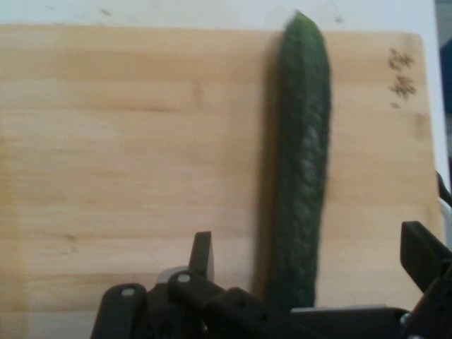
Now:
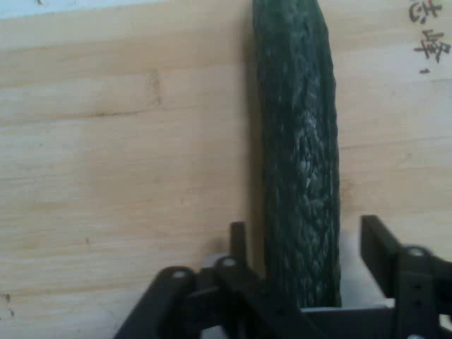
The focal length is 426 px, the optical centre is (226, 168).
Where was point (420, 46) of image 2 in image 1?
[394, 87]
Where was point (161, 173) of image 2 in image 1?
[195, 158]
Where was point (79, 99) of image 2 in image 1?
[137, 95]
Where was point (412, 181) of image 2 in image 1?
[377, 184]
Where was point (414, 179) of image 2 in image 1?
[379, 183]
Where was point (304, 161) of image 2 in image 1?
[306, 160]
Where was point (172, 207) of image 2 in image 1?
[201, 185]
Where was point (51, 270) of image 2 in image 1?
[107, 221]
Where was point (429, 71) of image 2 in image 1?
[398, 106]
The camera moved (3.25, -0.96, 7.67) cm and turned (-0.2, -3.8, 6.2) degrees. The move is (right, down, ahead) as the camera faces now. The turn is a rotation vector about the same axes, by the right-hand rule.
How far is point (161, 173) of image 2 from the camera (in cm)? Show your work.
Match in image 1: (195, 158)
Lens distortion: small
Without the rotation = (195, 158) rotated by (0.2, 3.8, -6.2) degrees = (222, 158)
Parallax in x = 222 - 161 = 61 px
Pixels from centre = 222 - 226 = -4 px
Depth = (focal length · move right - pixels from centre · move ahead) / parallax = (426 · 3.25 - (-4) · 7.67) / 61 = (1384.5 - (-30.68)) / 61 = 1415.18 / 61 = 23.2 cm
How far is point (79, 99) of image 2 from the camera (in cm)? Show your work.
Match in image 1: (137, 95)
Lens distortion: small
Without the rotation = (137, 95) rotated by (0.2, 3.8, -6.2) degrees = (159, 103)
Parallax in x = 159 - 79 = 80 px
Pixels from centre = 159 - 226 = -67 px
Depth = (focal length · move right - pixels from centre · move ahead) / parallax = (426 · 3.25 - (-67) · 7.67) / 80 = (1384.5 - (-513.89)) / 80 = 1898.39 / 80 = 23.7 cm
